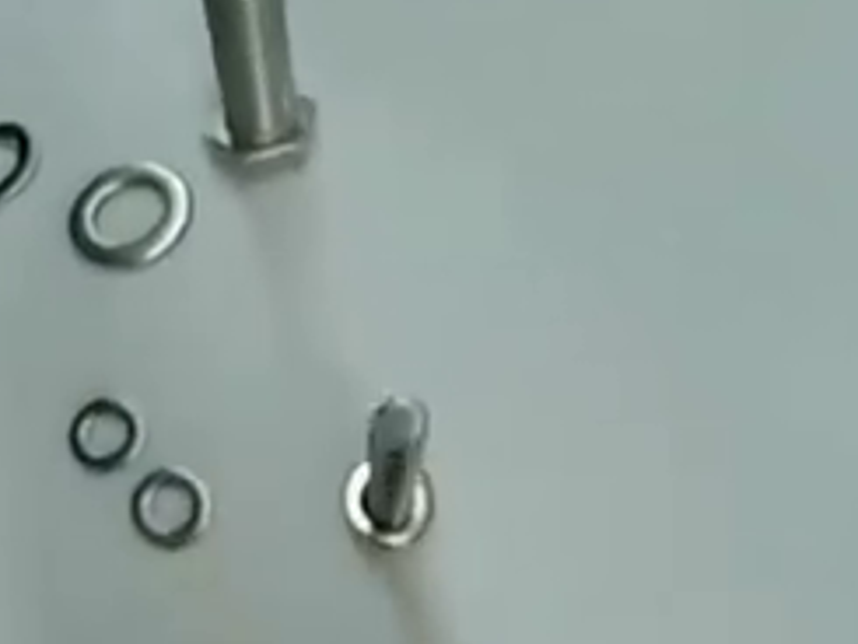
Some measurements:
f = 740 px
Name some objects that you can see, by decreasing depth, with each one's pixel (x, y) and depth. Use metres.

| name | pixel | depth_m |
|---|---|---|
| metal washer | [141, 253] | 0.195 |
| silver metal bolt | [390, 498] | 0.148 |

